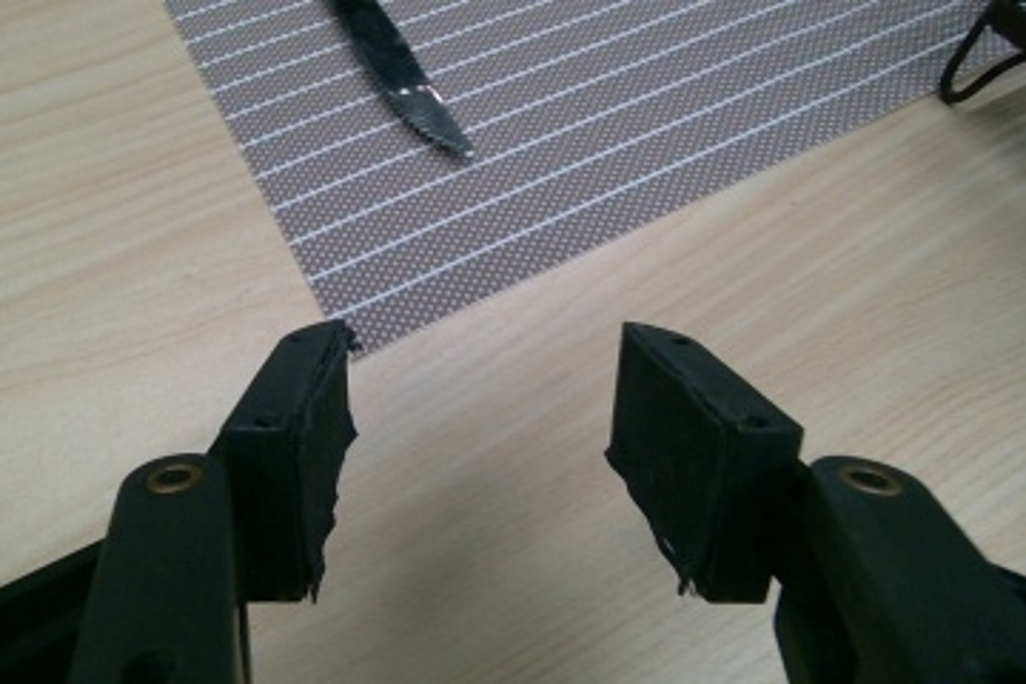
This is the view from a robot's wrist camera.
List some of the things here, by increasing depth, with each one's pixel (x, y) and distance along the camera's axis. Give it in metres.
1. striped gray placemat: [588, 123], 0.177 m
2. metal knife: [371, 32], 0.192 m

